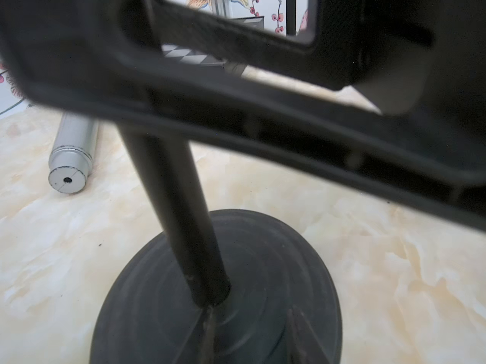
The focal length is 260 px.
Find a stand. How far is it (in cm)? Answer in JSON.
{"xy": [198, 342], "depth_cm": 7.5}
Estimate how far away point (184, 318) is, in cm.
10.3
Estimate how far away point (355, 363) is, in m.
0.109
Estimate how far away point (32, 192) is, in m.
0.228
